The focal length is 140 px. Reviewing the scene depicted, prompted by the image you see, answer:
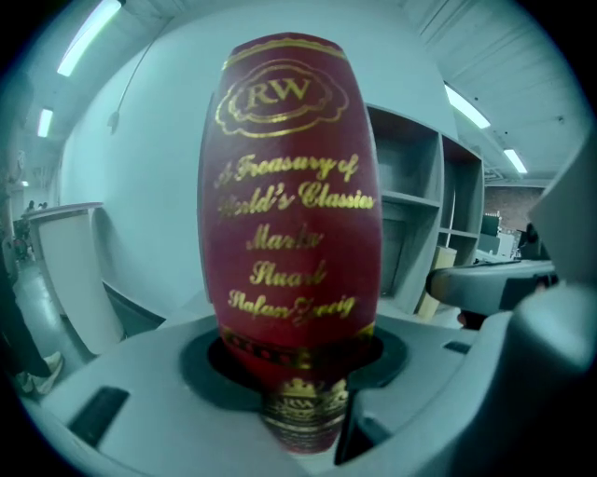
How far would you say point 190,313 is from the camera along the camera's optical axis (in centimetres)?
29.5

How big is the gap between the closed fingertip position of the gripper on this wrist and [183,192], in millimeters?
568

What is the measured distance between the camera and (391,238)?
0.428m

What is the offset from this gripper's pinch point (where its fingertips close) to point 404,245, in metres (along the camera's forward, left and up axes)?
(0.304, -0.353, 0.029)

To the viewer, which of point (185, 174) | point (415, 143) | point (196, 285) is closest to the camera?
point (415, 143)

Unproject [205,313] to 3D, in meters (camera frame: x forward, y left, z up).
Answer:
(0.308, 0.245, -0.200)

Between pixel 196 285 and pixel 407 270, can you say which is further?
pixel 196 285

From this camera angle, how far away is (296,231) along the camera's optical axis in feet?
0.158

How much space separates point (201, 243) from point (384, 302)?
584mm

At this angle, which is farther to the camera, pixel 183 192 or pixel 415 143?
pixel 183 192

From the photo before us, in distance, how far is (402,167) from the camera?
369 millimetres

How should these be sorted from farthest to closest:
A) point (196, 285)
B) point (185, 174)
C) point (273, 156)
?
1. point (196, 285)
2. point (185, 174)
3. point (273, 156)

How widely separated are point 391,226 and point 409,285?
200 mm

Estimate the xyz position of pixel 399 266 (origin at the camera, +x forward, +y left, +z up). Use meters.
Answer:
(0.426, -0.354, -0.100)

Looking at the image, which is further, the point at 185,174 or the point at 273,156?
the point at 185,174

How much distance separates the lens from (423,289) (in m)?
0.329

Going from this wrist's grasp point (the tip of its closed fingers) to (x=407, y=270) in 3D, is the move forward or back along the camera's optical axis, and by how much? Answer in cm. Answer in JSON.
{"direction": "forward", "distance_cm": 27.6}

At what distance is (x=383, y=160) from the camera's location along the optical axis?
37.1 cm

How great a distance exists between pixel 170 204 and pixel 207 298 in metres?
0.388

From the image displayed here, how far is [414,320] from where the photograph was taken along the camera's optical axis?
0.305m

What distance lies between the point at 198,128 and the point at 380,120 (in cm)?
58.7

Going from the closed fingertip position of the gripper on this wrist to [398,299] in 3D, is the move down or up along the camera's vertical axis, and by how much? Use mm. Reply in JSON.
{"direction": "down", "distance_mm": 158}

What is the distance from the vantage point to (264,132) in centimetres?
4.5

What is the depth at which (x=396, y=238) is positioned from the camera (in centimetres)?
42.5

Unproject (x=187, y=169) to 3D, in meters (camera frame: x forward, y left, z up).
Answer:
(0.397, 0.399, 0.250)

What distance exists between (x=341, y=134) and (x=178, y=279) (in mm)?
728

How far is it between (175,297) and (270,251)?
0.775 metres
